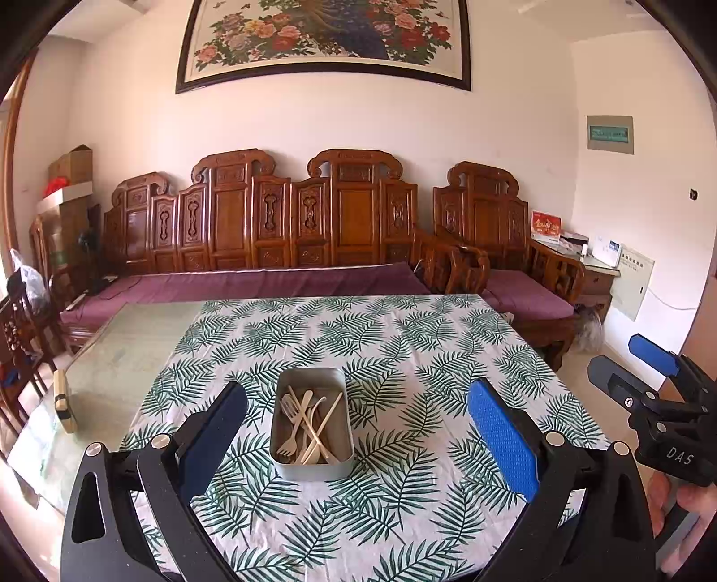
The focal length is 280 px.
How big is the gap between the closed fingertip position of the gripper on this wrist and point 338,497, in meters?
0.313

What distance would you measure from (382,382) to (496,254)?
4.553 ft

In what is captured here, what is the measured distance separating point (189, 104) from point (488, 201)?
1958mm

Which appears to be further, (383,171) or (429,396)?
(383,171)

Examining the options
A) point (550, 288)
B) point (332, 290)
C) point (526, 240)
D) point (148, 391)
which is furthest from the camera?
point (526, 240)

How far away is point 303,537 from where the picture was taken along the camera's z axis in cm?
26.2

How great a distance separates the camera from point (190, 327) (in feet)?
2.277

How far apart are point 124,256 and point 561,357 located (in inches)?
109.88

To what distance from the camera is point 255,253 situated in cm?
144.3

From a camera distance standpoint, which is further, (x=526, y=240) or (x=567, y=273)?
(x=526, y=240)

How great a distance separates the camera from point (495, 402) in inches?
3.60

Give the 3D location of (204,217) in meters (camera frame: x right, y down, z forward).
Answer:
(-0.885, -0.502, 1.358)

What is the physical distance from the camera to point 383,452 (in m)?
0.402

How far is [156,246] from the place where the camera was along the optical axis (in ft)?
4.440

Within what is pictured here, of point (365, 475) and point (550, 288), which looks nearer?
point (365, 475)

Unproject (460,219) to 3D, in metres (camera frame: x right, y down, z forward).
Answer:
(0.607, -0.508, 1.511)

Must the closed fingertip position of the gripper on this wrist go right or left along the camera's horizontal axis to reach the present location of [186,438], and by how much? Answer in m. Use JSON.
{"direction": "left", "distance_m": 0.055}

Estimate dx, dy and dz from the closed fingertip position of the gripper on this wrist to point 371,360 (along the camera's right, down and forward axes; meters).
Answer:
(0.031, 0.092, 0.486)

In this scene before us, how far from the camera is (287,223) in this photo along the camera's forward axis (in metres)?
1.422

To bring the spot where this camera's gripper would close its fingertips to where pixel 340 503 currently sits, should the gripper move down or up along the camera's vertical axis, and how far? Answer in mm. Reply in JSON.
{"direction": "down", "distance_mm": 248}

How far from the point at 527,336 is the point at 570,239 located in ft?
3.408

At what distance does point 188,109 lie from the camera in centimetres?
111.3

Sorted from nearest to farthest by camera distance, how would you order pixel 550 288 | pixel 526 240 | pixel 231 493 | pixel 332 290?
pixel 231 493 < pixel 332 290 < pixel 550 288 < pixel 526 240

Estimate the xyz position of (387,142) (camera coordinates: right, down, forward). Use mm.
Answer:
(166, -923, 1364)

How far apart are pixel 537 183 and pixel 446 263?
1184 millimetres

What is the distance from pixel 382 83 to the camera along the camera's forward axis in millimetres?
1201

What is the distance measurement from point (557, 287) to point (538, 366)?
101.4 cm
